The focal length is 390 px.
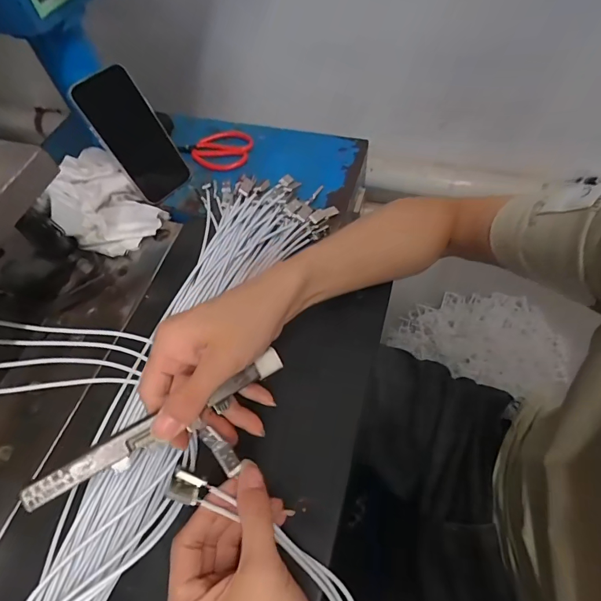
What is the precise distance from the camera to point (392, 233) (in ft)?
1.256

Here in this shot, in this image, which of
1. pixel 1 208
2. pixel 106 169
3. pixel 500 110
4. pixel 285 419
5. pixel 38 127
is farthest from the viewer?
pixel 38 127

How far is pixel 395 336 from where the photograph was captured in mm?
1162

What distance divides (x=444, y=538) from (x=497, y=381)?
0.551m

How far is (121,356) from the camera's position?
0.369 metres

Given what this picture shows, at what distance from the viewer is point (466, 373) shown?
96.0cm

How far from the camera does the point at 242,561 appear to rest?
0.795ft

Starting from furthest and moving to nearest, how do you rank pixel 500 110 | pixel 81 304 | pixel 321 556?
pixel 500 110
pixel 81 304
pixel 321 556

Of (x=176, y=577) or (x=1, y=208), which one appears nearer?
(x=176, y=577)

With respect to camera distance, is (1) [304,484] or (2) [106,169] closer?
(1) [304,484]

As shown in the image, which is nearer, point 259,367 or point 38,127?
point 259,367

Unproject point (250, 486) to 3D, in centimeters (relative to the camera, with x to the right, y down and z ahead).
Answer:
(-3.5, 12.9, 27.5)

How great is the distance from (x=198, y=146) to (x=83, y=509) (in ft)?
1.515

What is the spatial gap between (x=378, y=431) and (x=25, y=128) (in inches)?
50.10

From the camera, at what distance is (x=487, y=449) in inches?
19.23

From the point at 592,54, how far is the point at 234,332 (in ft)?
2.866

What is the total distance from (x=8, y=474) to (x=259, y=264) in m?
0.303

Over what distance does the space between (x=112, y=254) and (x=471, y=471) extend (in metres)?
0.503

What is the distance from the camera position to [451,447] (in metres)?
0.502

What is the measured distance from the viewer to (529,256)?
0.336 m

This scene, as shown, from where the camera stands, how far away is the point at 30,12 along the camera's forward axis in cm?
35.5

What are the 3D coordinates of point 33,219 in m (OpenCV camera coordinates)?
(-0.295, -0.090, 0.435)

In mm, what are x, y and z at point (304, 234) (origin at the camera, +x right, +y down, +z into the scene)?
(5, -75, 448)
